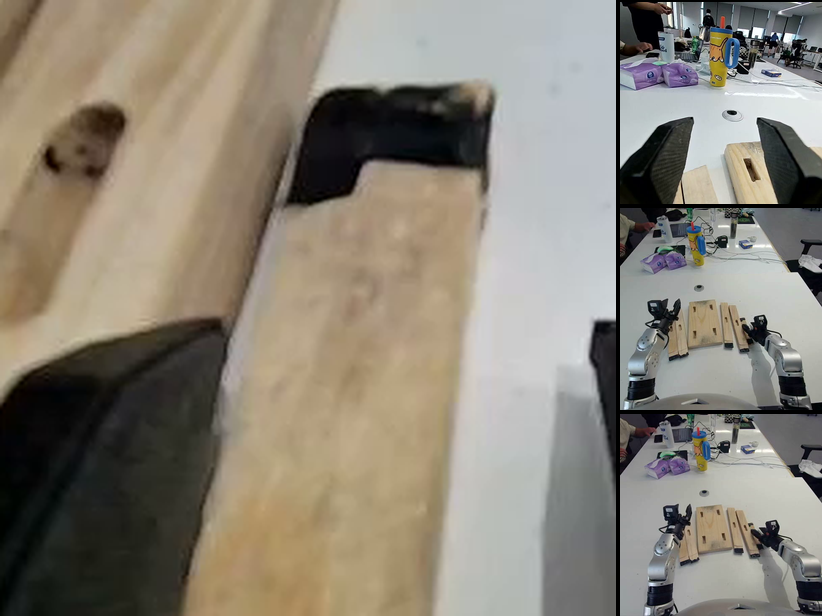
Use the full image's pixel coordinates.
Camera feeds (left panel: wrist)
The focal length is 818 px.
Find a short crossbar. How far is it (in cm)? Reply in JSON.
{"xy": [346, 436], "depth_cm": 9.4}
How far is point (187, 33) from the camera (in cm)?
11.9
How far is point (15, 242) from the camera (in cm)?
10.9
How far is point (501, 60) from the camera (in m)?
0.131
